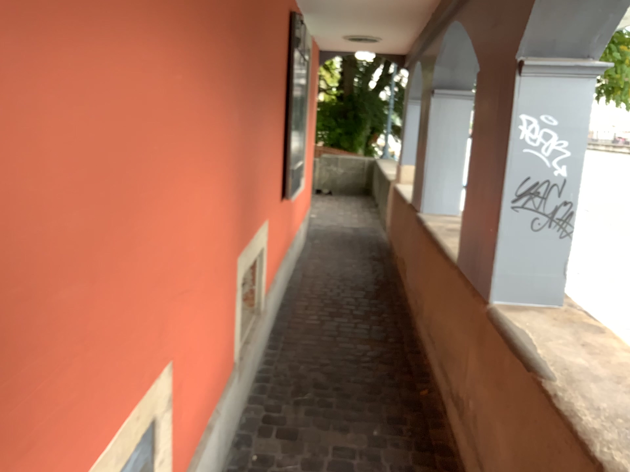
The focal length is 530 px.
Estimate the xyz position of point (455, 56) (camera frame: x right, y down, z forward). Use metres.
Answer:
(1.04, -1.28, 3.80)

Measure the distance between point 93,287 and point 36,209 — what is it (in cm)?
23

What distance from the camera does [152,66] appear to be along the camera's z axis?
43.3 inches

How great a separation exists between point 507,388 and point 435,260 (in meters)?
1.51

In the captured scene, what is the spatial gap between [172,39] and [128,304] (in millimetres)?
607

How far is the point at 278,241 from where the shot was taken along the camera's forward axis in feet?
12.1

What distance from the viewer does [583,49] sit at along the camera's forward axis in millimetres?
1849

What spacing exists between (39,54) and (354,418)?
2210 mm

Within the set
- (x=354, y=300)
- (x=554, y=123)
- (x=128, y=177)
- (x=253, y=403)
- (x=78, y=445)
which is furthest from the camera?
(x=354, y=300)

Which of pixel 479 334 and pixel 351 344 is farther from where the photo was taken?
pixel 351 344

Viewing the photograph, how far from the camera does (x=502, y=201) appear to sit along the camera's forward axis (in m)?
2.06

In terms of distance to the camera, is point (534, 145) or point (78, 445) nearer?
point (78, 445)

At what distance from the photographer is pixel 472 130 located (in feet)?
7.95

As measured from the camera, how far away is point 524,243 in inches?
81.7

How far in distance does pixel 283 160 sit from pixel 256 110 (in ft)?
3.73

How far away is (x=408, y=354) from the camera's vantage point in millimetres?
3289

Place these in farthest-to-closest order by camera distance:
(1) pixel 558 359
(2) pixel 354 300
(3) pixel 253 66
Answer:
(2) pixel 354 300 → (3) pixel 253 66 → (1) pixel 558 359

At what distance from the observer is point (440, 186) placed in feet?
13.6

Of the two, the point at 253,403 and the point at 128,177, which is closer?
the point at 128,177

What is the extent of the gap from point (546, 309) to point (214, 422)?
52.9 inches

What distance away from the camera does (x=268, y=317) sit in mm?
3406

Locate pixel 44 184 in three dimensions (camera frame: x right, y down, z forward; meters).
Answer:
(-0.36, -0.07, 0.73)

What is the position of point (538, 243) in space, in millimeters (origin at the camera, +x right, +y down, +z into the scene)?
(891, 28, 2068)
